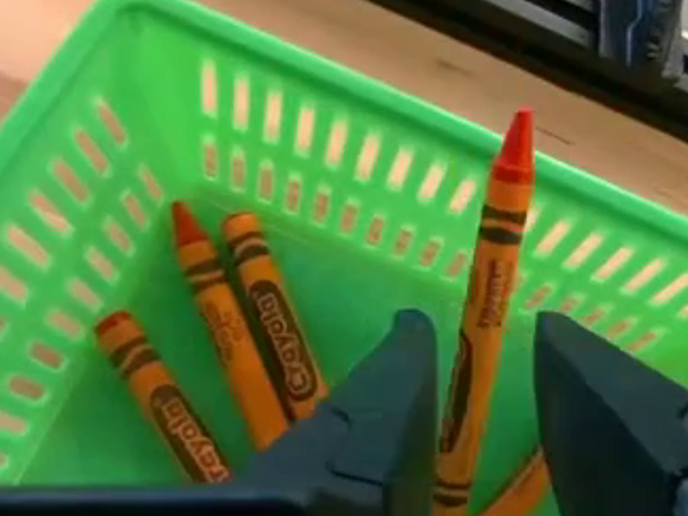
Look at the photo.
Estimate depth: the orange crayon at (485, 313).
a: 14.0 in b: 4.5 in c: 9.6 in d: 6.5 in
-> b: 4.5 in
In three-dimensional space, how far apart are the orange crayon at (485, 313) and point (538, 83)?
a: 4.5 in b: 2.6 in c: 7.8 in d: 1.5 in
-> a: 4.5 in
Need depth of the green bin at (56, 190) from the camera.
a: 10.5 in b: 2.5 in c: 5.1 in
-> c: 5.1 in
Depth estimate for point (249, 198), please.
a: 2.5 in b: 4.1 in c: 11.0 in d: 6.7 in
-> d: 6.7 in
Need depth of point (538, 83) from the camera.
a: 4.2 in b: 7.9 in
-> b: 7.9 in
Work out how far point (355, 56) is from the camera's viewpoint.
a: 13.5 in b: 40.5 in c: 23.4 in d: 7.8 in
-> d: 7.8 in
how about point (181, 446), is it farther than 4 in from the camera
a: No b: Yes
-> b: Yes
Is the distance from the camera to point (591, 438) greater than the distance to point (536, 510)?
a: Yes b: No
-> b: No
